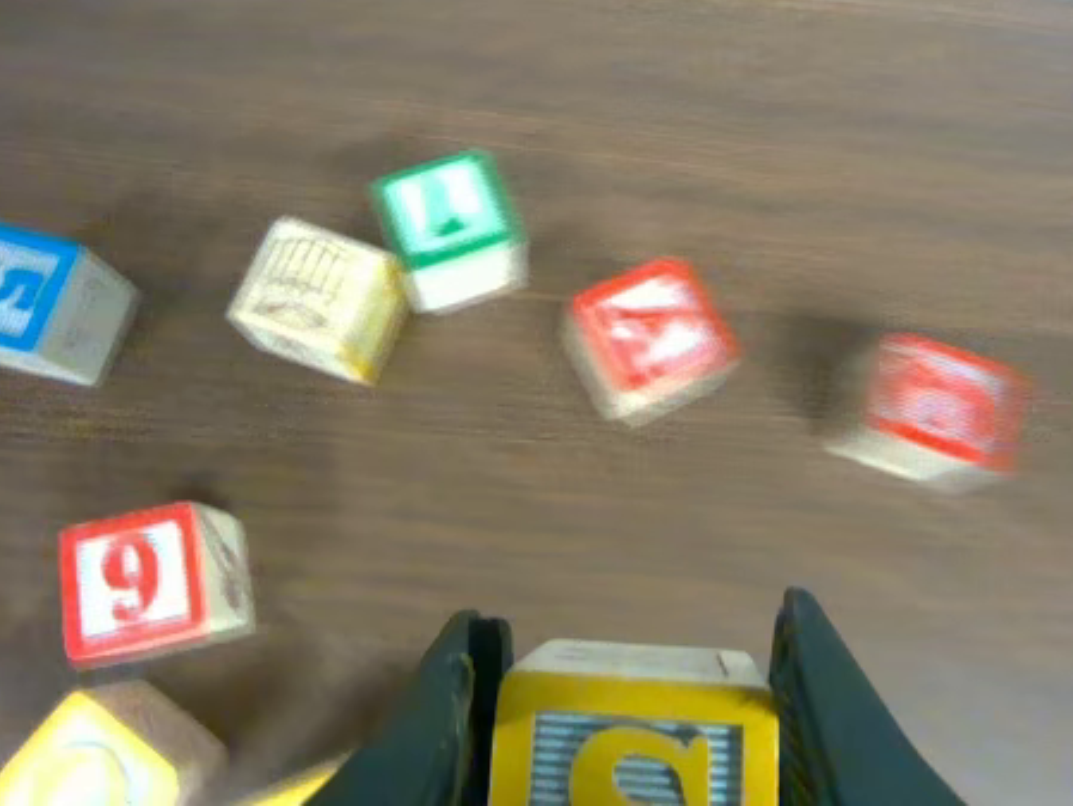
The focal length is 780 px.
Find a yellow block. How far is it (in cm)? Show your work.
Position in the image: (636, 723)
Opposite edges: (498, 723), (777, 723)
Size in pixels = 777 − 498 = 279 px
Physical size ≈ 2.8 cm
Distance = focal length × physical size ÷ size in pixels = 780 × 2.8 ÷ 279 = 7.8 cm
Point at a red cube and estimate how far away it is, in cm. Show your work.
Position in the image: (151, 563)
Opposite edges: (139, 513), (167, 651)
Size in pixels = √((167 − 139)² + (651 − 513)²) = 141 px
Physical size ≈ 3.3 cm
Distance = focal length × physical size ÷ size in pixels = 780 × 3.3 ÷ 141 = 18.3 cm
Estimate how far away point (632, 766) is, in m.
0.077
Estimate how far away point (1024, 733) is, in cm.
21.6
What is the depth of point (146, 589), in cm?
17.9
